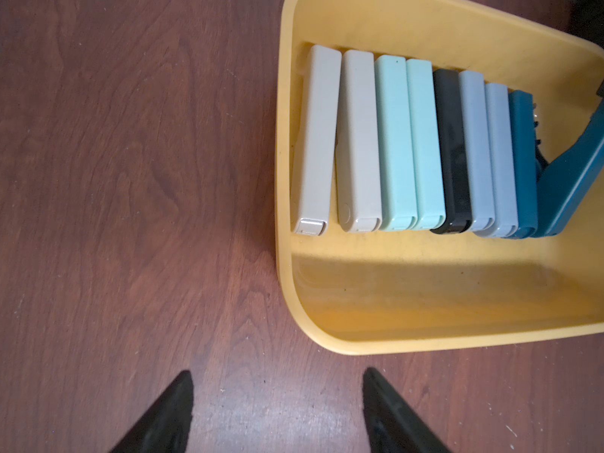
the yellow box at (380, 293) offset from gripper (L/R) = Right by 9.3 cm.
remaining TCP advance to the yellow box at (380, 293) = 12.6 cm.
